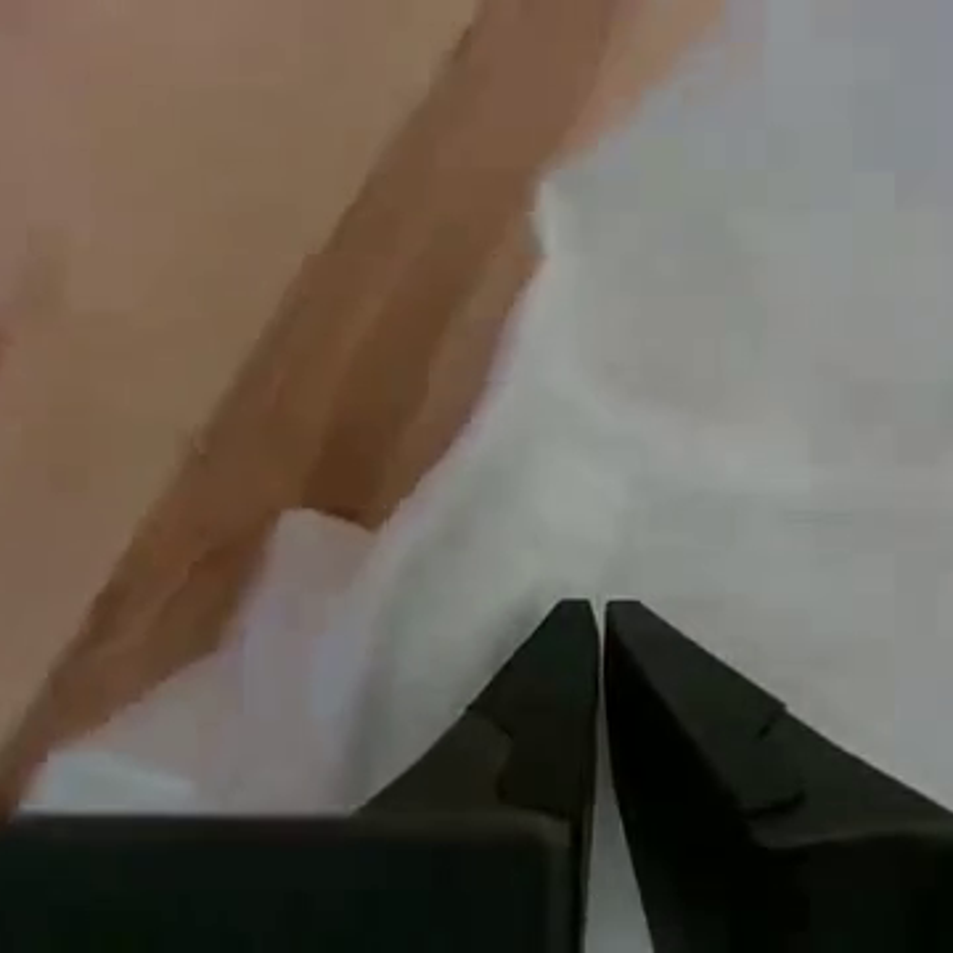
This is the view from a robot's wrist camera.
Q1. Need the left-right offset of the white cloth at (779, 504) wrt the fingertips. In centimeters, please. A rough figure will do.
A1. Right: 3 centimeters

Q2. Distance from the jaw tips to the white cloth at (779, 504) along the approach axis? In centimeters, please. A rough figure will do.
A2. 3 centimeters

